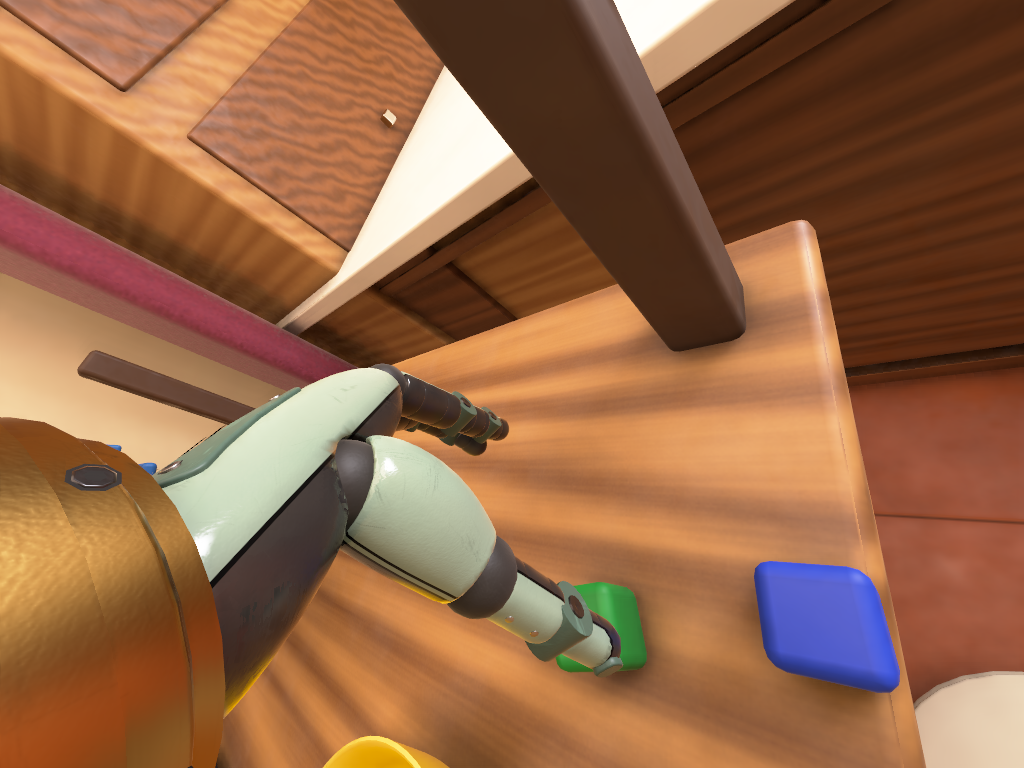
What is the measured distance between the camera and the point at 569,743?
0.182m

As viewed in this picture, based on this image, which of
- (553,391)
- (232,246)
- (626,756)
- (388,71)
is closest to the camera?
(626,756)

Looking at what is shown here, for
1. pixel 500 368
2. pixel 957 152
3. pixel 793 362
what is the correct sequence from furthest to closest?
pixel 957 152, pixel 500 368, pixel 793 362

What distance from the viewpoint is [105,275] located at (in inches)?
27.25

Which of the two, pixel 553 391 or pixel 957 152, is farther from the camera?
pixel 957 152

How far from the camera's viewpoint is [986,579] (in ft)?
2.029

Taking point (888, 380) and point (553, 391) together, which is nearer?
point (553, 391)

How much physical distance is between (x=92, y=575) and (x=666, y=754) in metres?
0.212

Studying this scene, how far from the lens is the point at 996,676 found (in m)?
0.395

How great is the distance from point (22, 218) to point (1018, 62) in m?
1.316

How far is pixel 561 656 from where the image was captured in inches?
6.67

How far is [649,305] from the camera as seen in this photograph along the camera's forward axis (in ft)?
0.671

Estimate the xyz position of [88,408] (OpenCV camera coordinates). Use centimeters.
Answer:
(-97.8, 5.7, 86.9)

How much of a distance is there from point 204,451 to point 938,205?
0.753 metres

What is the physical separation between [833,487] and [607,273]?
2.002 ft

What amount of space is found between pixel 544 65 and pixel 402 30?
4.271 feet

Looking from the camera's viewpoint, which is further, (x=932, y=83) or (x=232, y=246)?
(x=232, y=246)

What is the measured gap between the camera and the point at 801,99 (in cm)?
40.4

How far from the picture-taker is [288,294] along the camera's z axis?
910mm

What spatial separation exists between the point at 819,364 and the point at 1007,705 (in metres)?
0.521

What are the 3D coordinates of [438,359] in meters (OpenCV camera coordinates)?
(-0.087, -0.029, 0.446)

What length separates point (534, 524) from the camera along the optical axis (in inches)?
9.92

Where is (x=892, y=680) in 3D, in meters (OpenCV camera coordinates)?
(0.110, 0.085, 0.108)
